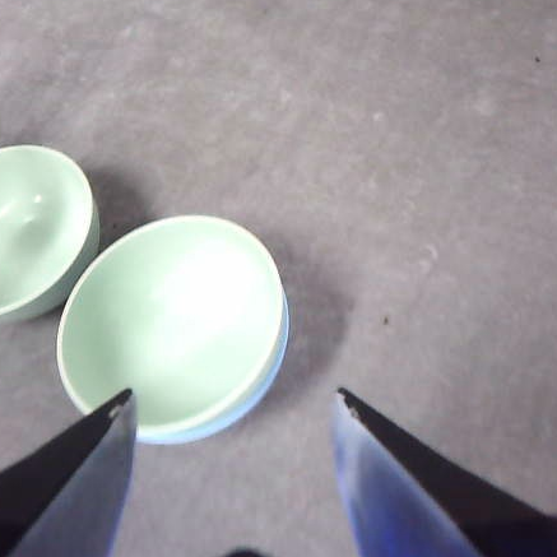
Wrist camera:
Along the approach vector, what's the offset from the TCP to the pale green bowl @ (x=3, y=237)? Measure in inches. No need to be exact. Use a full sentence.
Projected onto the approach axis, the distance from the fingertips to the pale green bowl @ (x=3, y=237) comes to 13 inches.
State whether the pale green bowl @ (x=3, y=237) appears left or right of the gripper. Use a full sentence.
Measured against the claw, the pale green bowl @ (x=3, y=237) lies left.
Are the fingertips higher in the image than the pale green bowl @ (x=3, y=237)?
No.
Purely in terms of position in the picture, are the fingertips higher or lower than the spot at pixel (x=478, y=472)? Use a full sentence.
The fingertips are higher in the picture.
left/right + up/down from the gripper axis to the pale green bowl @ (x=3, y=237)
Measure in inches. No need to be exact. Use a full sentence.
Aligning the claw with the pale green bowl @ (x=3, y=237) in gripper coordinates takes 7 inches to the left and 2 inches down.
